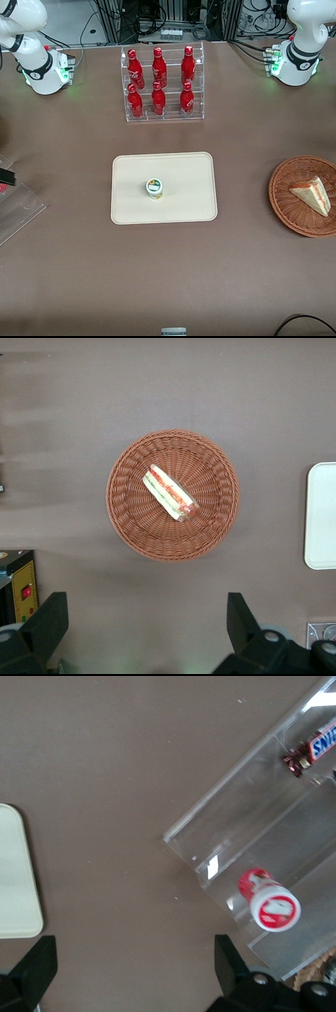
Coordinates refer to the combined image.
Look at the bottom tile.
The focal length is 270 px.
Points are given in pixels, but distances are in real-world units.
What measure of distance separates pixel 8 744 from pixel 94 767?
0.487 feet

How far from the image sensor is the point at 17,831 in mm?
470

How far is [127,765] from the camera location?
1.457 ft

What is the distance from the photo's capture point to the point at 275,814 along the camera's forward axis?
1.530 ft

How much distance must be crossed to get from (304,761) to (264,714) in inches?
3.81

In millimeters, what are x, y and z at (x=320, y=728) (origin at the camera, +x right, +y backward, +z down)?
(237, -431, -181)

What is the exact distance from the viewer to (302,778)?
0.446 m

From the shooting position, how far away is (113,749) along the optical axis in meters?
0.437

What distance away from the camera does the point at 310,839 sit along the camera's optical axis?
1.434ft

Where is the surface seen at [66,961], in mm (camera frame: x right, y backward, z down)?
(-210, -547, 244)

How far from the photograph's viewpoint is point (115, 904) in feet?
1.682

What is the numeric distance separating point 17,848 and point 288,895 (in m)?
0.449

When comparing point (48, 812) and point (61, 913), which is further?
point (61, 913)

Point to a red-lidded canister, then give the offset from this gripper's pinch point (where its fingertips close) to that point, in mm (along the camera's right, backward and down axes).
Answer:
(272, 904), offset (141, -170, 18)

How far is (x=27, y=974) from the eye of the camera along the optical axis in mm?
104

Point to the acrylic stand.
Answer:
(290,837)

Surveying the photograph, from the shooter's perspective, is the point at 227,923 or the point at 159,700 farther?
the point at 227,923

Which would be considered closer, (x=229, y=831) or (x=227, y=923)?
(x=229, y=831)

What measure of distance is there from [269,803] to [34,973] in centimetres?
43.5
